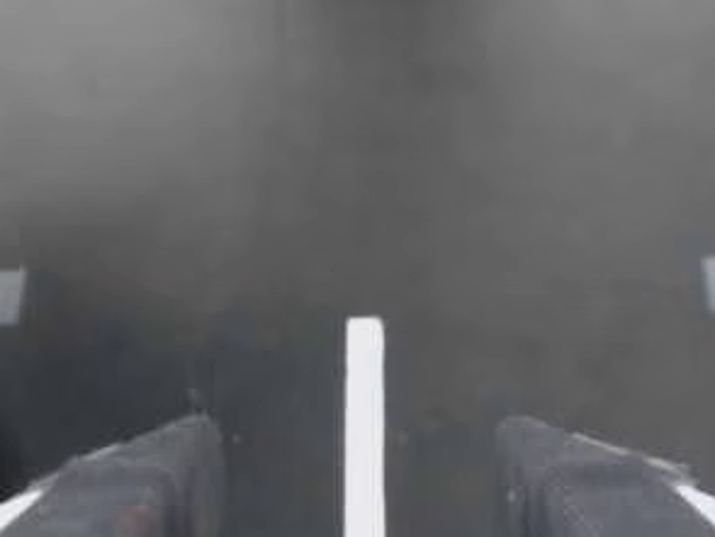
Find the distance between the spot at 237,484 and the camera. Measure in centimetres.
38.5

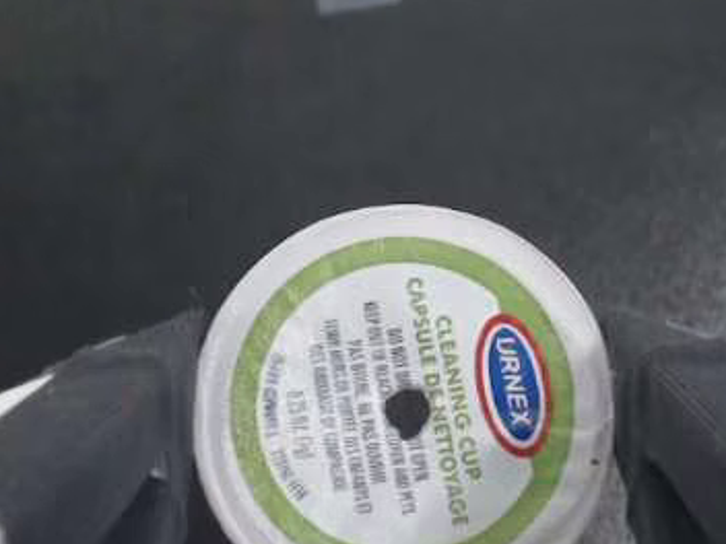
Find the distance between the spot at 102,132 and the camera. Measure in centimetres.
26.8

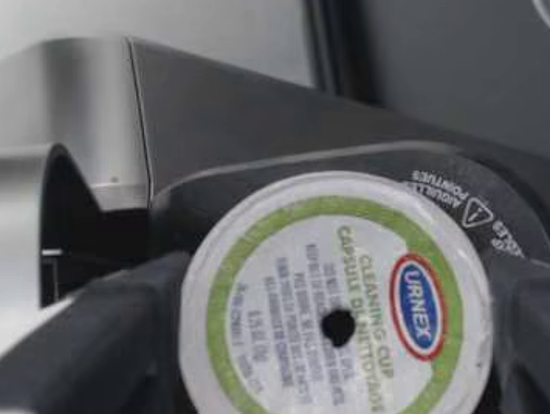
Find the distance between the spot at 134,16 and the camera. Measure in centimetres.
80.1

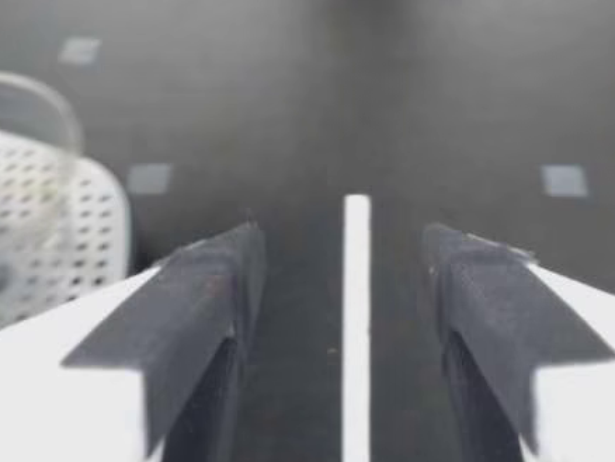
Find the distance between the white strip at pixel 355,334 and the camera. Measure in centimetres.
39.0

